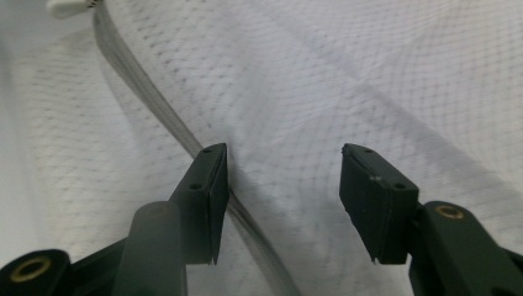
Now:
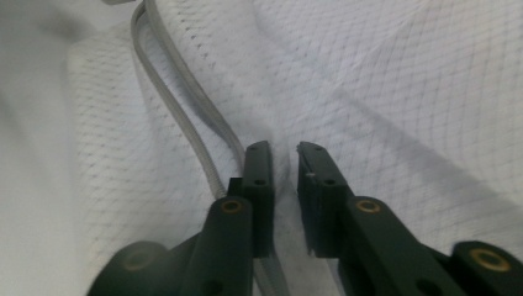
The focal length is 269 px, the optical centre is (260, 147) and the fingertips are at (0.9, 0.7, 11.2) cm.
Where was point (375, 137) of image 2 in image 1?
[397, 129]
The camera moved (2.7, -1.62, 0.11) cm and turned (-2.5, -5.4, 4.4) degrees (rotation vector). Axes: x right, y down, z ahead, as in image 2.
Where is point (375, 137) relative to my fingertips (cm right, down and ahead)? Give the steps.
Match in image 1: (397, 129)
Lens distortion: small
Without the rotation = (397, 129) rotated by (2.5, 5.4, -4.4) degrees = (429, 104)
Parallax in x = 429 − 375 = 54 px
Pixels from centre = 429 − 260 = 169 px
Depth = (focal length × move right − pixels from centre × move ahead) ÷ parallax = (269 × 2.7 − 169 × 0.11) ÷ 54 = (726.3 − 18.59) ÷ 54 = 707.71 ÷ 54 = 13.1 cm
Right of the camera = (x − centre x) × depth ÷ focal length = (375 − 260) × 13.1 ÷ 269 = 5.6 cm
Down from the camera = (y − centre y) × depth ÷ focal length = (137 − 147) × 13.1 ÷ 269 = -0.5 cm
Offset = (right, down, depth) − fingertips = (5.6, -0.5, 13.1) − (0.9, 0.7, 11.2) = (4.7, -1.2, 1.9) cm
Would closing now pinch that exact spot? no
